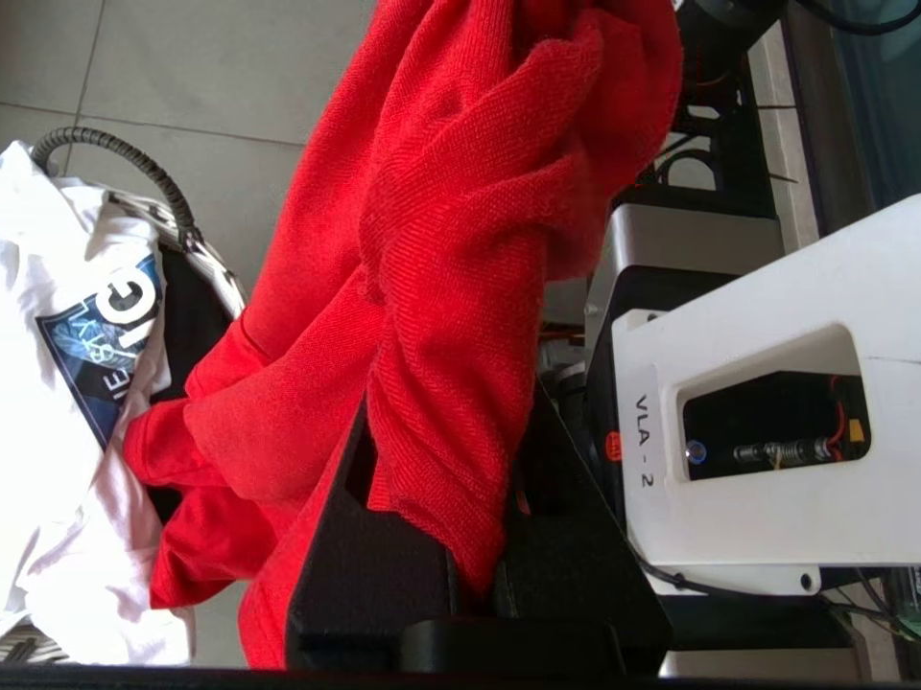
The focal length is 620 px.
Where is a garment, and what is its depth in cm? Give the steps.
Position in the image: (20, 356)
Edge pixels: (0, 156), (39, 627)
Size in the image = sqrt((39 - 0)^2 + (627 - 156)^2) = 473 px
Actual size ≈ 37.0 cm
Depth = focal length * actual size / size in the image = 620 * 37.0 / 473 = 48.5 cm
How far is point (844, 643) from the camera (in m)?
0.401
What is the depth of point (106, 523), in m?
0.461
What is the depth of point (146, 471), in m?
0.459
